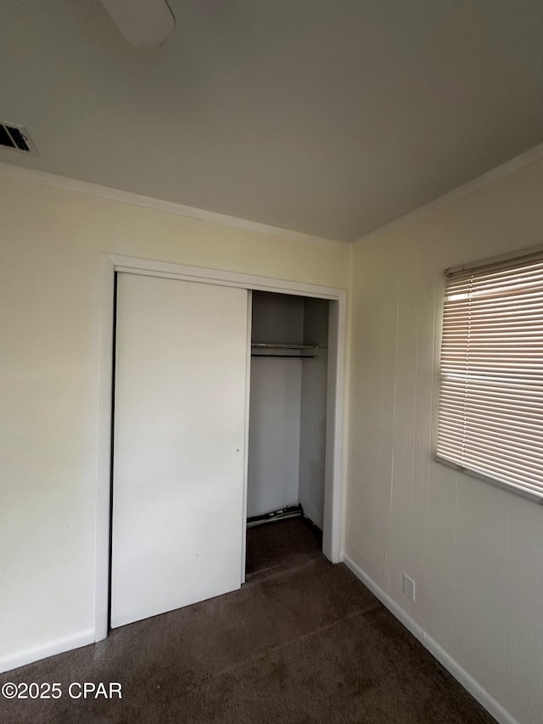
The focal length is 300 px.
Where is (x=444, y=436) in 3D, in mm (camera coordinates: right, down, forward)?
(931, 403, 1612)

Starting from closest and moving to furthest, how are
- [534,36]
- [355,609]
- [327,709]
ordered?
[534,36], [327,709], [355,609]

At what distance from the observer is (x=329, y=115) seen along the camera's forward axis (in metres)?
1.11

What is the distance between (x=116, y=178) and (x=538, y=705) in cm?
301

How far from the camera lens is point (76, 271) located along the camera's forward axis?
1.60 m

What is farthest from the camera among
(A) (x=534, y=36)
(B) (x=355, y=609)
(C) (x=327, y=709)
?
(B) (x=355, y=609)

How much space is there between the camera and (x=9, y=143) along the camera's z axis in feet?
4.31

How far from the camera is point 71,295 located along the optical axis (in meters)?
1.59

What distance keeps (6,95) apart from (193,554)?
2412 mm

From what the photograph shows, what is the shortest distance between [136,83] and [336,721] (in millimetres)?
2645

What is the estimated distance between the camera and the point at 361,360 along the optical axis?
2.26 m

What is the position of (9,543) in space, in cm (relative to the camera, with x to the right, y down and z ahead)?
(-132, 92, 151)

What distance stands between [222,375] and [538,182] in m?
1.84

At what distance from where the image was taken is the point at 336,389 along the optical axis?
237cm

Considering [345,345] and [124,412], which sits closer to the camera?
[124,412]

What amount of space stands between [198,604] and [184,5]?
2.78 metres

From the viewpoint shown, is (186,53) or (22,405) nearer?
(186,53)

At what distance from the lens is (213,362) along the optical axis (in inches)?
78.0

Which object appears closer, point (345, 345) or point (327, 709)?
point (327, 709)

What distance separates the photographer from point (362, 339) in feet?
7.37

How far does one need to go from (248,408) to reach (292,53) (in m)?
1.75

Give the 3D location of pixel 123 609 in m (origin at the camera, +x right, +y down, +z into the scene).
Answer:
(-0.88, 1.47, 1.78)

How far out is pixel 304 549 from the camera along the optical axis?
8.36 feet
